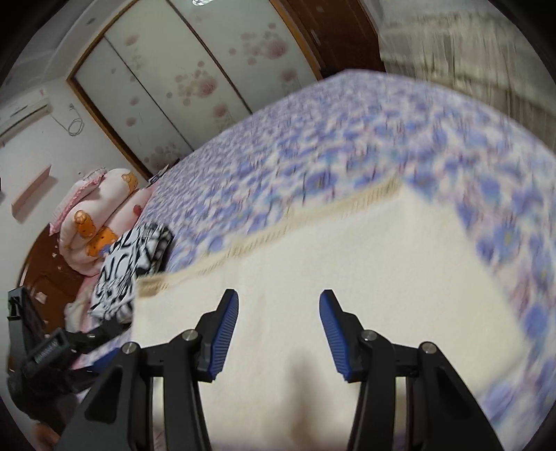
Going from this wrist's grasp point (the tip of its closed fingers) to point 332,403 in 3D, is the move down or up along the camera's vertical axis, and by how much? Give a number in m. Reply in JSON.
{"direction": "down", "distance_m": 0.127}

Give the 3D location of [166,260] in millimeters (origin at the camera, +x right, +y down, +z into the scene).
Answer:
(-299, 58, 506)

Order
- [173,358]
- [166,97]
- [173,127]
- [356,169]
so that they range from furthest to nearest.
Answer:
[173,127]
[166,97]
[356,169]
[173,358]

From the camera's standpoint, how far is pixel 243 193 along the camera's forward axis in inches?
19.99

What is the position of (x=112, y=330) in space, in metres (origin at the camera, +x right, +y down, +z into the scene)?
(-0.457, 0.253, 0.408)

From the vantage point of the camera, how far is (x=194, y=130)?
70.89 inches

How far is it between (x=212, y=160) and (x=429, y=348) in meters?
1.03

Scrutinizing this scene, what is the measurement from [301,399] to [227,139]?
1.19 m

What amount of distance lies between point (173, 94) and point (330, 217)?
207.3 centimetres

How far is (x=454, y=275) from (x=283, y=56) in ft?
6.63

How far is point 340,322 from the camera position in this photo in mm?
87

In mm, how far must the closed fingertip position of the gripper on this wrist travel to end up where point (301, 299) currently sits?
130

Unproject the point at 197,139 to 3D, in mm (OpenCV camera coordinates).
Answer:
(-826, -1003, 1869)

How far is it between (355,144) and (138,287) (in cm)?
55.7

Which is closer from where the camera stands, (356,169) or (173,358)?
(173,358)

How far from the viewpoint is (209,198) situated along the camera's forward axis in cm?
59.9

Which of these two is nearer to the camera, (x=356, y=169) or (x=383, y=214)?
(x=383, y=214)

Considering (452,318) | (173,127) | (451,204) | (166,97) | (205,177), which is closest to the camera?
(452,318)

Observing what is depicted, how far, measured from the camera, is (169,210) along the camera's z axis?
784mm

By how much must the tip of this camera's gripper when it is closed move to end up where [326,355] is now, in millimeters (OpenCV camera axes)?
(48, 86, 64)

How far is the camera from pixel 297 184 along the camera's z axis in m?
0.39

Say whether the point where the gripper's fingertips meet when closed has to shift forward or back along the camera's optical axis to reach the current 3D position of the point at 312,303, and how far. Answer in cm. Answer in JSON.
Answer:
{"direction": "forward", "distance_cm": 11.2}

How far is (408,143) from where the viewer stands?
1.085 feet

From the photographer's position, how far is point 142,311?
0.37 metres

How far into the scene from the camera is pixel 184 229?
1.854 ft

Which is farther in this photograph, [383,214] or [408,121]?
[408,121]

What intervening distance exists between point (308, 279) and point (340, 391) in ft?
0.47
